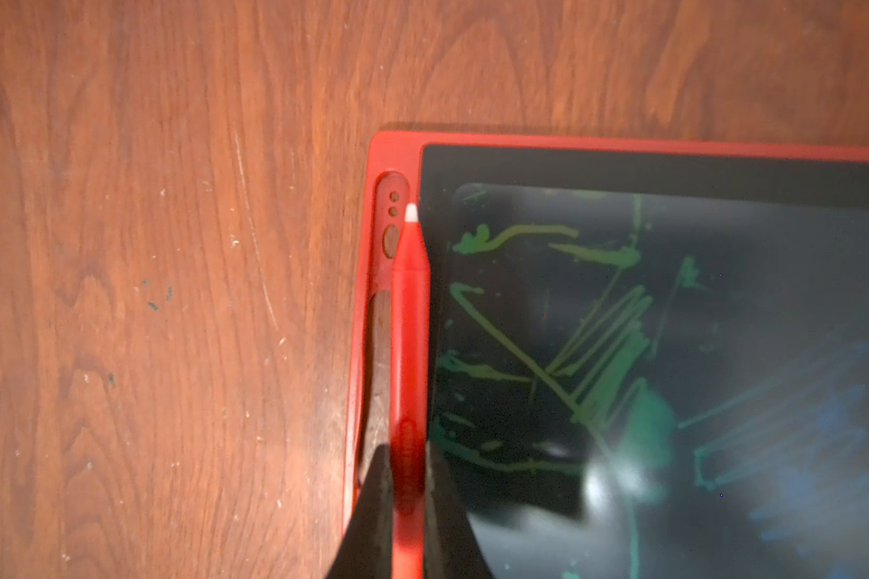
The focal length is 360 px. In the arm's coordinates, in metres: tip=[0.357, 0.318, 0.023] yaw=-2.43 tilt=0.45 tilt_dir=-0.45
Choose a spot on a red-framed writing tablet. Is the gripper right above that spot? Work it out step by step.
Red-framed writing tablet: at (716, 364)
Spot straight below the gripper: (414, 467)
Offset right in the image ≈ 0.073 m
Offset up in the image ≈ 0.030 m
Image right, in the arm's axes = (cos(yaw), sin(yaw)) = (cos(-2.43), sin(-2.43)) = (-0.757, -0.653)
Image up, in the arm's axes = (-sin(yaw), cos(yaw)) = (0.653, -0.757)
Move = offset right × image right + offset up × image up = 0.073 × (-0.757, -0.653) + 0.030 × (0.653, -0.757) = (-0.036, -0.070) m
Target = tip + move = (0.357, 0.318) + (-0.036, -0.070) = (0.321, 0.248) m
Length of the move = √((-0.036)² + (-0.070)²) = 0.079 m
Lined up (within 0.02 m)? 0.079 ≥ 0.02, so no
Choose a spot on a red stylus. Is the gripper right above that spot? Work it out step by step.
Red stylus: at (408, 336)
Spot straight below the gripper: (414, 467)
Offset right in the image ≈ 0.000 m
Offset up in the image ≈ 0.035 m
Image right, in the arm's axes = (cos(yaw), sin(yaw)) = (cos(-2.43), sin(-2.43)) = (-0.757, -0.653)
Image up, in the arm's axes = (-sin(yaw), cos(yaw)) = (0.653, -0.757)
Move = offset right × image right + offset up × image up = 0.000 × (-0.757, -0.653) + 0.035 × (0.653, -0.757) = (0.023, -0.026) m
Target = tip + move = (0.357, 0.318) + (0.023, -0.026) = (0.380, 0.292) m
Length of the move = √(0.023² + (-0.026)²) = 0.035 m
Lined up (within 0.02 m)? 0.035 ≥ 0.02, so no
